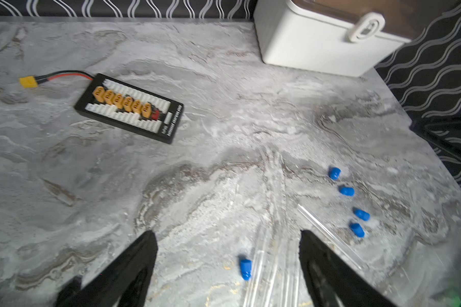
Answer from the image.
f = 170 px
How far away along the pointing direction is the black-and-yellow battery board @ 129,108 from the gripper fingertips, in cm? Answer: 19.8 cm
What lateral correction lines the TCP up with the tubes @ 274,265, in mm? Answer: 68 mm to the right
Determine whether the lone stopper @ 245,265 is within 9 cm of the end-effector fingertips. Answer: No
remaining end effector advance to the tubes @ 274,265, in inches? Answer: 3.7 in
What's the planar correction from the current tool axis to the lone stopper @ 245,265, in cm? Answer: 2.2 cm to the right, 16.2 cm down
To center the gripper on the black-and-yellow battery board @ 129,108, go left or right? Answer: Left
